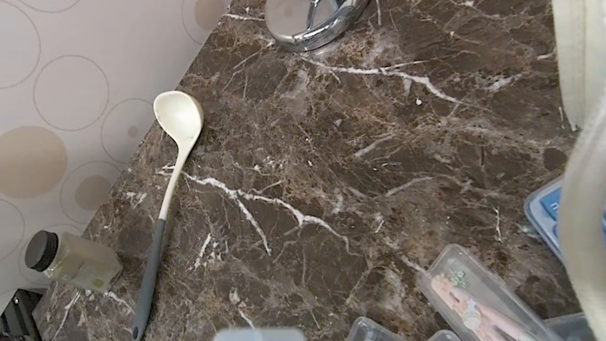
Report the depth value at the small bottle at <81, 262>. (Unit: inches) 20.1 inches
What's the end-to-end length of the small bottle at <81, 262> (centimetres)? 10.7 centimetres
